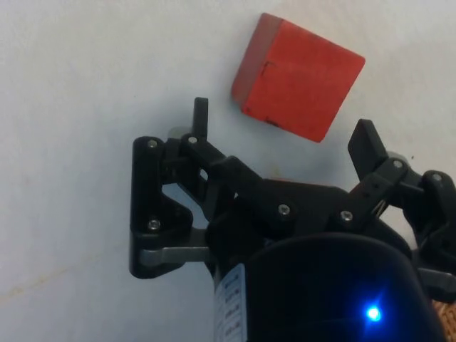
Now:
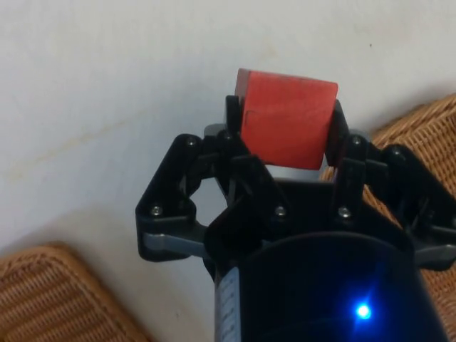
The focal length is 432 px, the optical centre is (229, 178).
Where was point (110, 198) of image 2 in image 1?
out of view
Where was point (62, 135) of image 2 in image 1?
out of view
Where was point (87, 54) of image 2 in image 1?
[5, 191]
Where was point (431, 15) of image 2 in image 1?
out of view
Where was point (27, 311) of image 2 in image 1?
out of view
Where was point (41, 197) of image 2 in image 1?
out of view
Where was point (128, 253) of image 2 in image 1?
out of view
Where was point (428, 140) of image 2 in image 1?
out of view
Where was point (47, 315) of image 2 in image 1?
out of view
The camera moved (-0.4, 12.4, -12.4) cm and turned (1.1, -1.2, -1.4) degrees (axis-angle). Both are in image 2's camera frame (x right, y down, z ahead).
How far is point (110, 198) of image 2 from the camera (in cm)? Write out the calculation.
Same point in image 1: out of view, so can't triangulate
Depth by eye: about 46.1 cm
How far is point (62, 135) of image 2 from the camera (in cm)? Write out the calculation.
Same point in image 1: out of view, so can't triangulate
Depth by eye: about 42.9 cm
